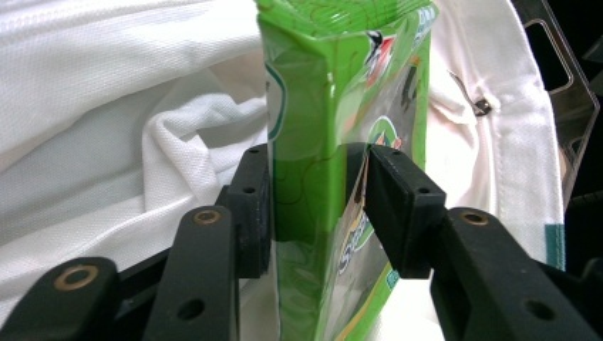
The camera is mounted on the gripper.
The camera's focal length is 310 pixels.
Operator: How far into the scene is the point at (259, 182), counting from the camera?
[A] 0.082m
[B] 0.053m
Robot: [A]
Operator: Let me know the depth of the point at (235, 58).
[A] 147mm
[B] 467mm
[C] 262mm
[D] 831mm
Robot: [A]
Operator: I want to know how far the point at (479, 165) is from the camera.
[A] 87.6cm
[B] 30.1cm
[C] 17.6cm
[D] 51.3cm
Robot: [C]
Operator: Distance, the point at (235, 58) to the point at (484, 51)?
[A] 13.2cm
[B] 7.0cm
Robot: [A]
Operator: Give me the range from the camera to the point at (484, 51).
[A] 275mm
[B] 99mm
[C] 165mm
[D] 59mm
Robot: [C]
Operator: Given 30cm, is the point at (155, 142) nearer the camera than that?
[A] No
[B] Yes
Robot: [B]
